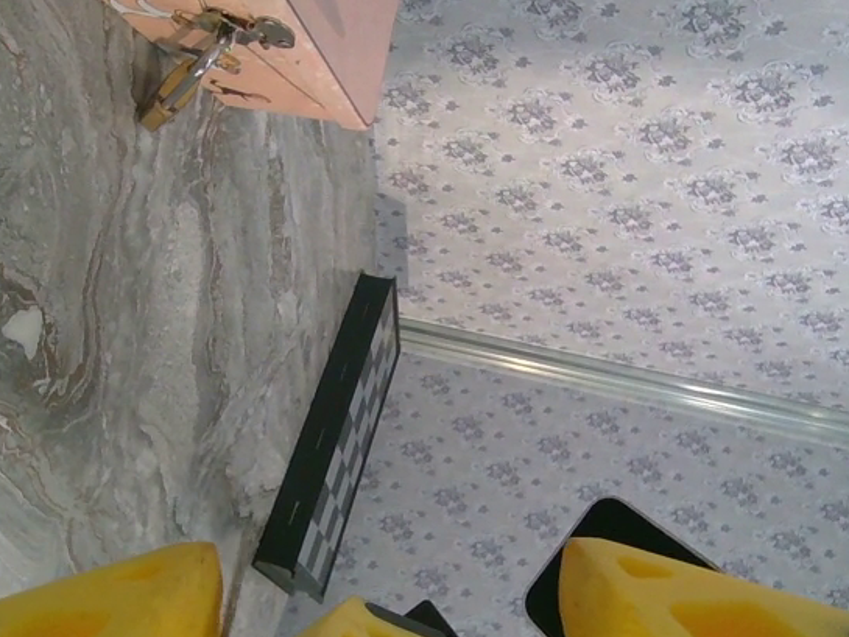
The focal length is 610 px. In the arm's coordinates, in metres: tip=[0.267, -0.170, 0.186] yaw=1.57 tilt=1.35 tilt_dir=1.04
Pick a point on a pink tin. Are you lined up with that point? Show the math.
Pink tin: pixel (326, 24)
Going straight down, the gripper lands: left of the image
Offset right in the image ≈ 0.210 m
Offset up in the image ≈ -0.031 m
Image right, in the arm's axes = (cos(yaw), sin(yaw)) = (cos(1.57), sin(1.57)) = (0.001, 1.000)
Image up, in the arm's axes = (-sin(yaw), cos(yaw)) = (-1.000, 0.001)
Move = offset right × image right + offset up × image up = 0.210 × (0.001, 1.000) + (-0.031) × (-1.000, 0.001) = (0.031, 0.210) m
Target = tip + move = (0.267, -0.170) + (0.031, 0.210) = (0.298, 0.040) m
Distance to move = √(0.031² + 0.210²) = 0.212 m
Lined up (within 0.02 m)? 0.212 ≥ 0.02, so no
